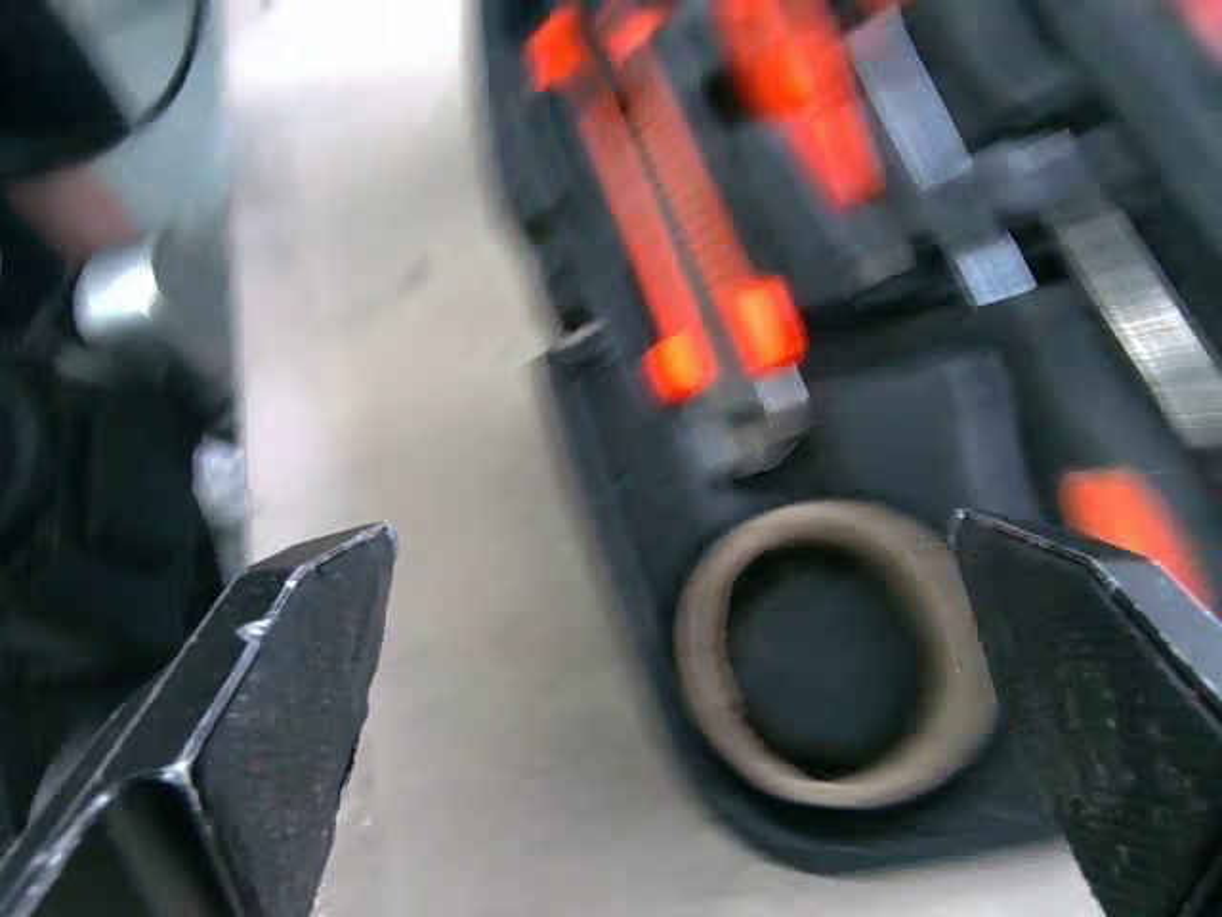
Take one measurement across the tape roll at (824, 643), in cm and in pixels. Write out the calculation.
Physical span ≈ 5.3 cm
Edges: (787, 506), (870, 808)
Span in pixels = √((870 − 787)² + (808 − 506)²) = 313 px
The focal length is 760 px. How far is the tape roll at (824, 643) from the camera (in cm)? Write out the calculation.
Distance from the camera = focal length × physical span / span in pixels = 760 × 5.3 / 313 = 12.9 cm
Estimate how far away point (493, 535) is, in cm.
17.0
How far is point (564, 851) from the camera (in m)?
0.143
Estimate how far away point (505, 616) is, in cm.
16.3
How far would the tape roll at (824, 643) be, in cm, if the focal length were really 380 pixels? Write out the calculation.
Distance from the camera = focal length × physical span / span in pixels = 380 × 5.3 / 313 = 6.4 cm
